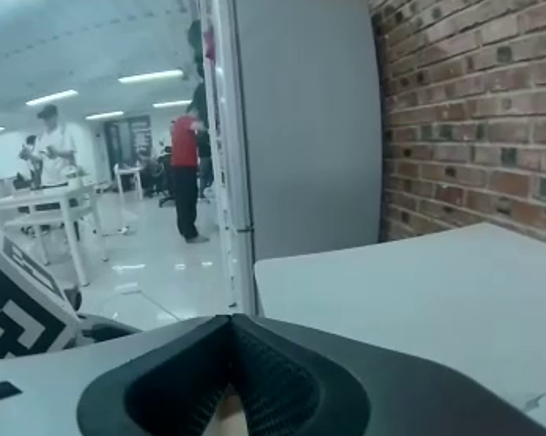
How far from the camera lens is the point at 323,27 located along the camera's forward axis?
0.633 metres

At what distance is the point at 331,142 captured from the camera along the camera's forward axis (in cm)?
74.3

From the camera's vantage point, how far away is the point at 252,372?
0.095 meters

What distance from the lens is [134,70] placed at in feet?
8.426

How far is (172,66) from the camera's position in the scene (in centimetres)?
270.0

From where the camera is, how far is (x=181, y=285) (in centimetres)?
160.2

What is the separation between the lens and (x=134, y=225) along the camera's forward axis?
2662 millimetres

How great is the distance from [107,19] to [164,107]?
1392 mm

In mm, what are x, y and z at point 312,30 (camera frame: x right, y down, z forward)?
(144, -592, 629)

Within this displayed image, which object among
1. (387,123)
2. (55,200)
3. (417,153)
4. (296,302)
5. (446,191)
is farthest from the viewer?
(55,200)

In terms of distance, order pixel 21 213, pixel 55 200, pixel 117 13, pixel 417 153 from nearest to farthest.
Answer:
1. pixel 417 153
2. pixel 55 200
3. pixel 21 213
4. pixel 117 13

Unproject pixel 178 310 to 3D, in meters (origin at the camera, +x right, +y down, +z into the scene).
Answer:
(-0.568, 0.587, 1.357)

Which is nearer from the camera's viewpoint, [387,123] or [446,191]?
[446,191]

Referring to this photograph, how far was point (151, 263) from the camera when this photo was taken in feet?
6.124

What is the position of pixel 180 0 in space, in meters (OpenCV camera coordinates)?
(-0.984, -2.457, 1.910)

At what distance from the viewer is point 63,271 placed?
5.220ft

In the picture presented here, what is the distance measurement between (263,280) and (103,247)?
214.9cm

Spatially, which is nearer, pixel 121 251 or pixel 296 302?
pixel 296 302

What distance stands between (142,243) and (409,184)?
2.349 metres

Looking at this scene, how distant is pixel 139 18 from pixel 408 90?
3.206 metres

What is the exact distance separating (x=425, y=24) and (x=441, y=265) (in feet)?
2.270

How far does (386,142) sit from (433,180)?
260mm

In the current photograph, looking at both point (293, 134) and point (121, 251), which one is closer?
point (293, 134)
